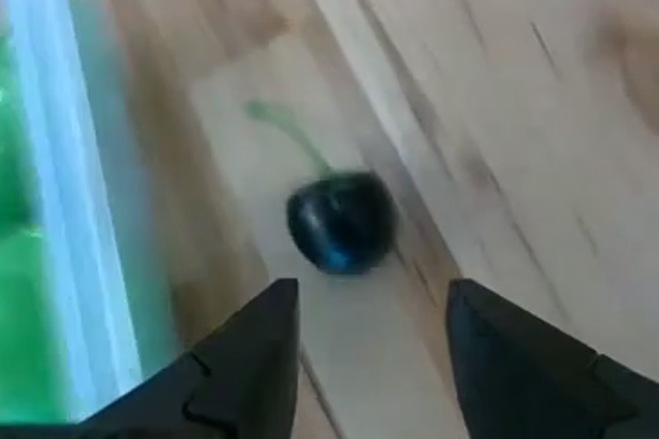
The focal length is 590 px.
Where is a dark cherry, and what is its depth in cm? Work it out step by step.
Pixel: (340, 210)
Opposite edges: (287, 223), (394, 223)
Size in the image = 394 − 287 = 107 px
Actual size ≈ 2.6 cm
Depth = focal length × actual size ÷ size in the image = 590 × 2.6 ÷ 107 = 14.3 cm
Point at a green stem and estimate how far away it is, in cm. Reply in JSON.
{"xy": [268, 112], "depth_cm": 15.7}
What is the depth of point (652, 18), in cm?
14.5
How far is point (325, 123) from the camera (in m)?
0.154
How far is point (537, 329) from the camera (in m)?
0.083
